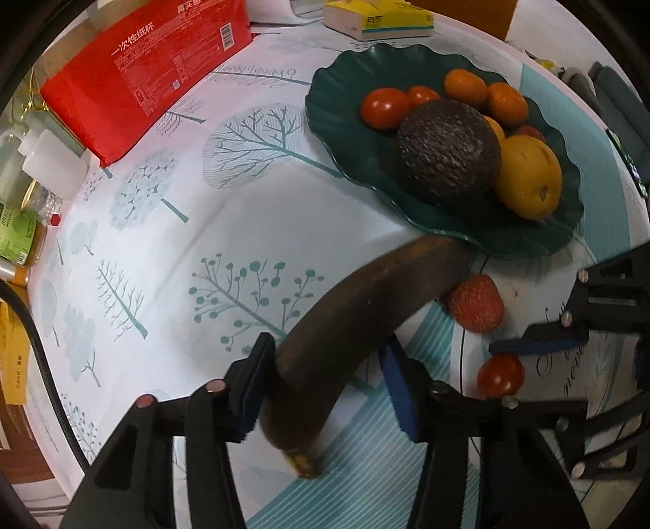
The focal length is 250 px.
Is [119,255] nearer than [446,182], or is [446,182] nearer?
[446,182]

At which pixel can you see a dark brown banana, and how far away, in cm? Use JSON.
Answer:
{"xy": [365, 313], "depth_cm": 9.8}

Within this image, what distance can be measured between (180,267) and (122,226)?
9.1 centimetres

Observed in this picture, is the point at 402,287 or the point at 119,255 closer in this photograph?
the point at 402,287

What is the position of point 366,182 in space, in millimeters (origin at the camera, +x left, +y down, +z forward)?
(-22, -48, 122)

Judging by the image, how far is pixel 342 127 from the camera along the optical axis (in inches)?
5.72

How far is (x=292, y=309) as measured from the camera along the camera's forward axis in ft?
0.44

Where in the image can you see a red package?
(142,77)

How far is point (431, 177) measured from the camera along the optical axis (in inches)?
4.03

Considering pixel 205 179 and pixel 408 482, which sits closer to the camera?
pixel 408 482

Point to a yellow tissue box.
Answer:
(378,17)

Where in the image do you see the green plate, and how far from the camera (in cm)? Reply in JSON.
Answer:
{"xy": [350, 133], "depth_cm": 14.6}

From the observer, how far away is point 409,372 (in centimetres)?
8.2

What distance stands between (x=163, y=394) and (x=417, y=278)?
0.17 meters

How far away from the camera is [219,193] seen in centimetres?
15.9

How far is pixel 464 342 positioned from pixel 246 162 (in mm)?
186

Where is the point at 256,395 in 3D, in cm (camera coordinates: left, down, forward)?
(2.4, 4.3, 8.1)

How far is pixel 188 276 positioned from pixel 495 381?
0.608 ft

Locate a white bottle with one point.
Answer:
(53, 167)

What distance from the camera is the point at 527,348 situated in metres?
0.09

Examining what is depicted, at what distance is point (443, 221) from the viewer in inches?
4.56

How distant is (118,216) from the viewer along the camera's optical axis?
0.547ft
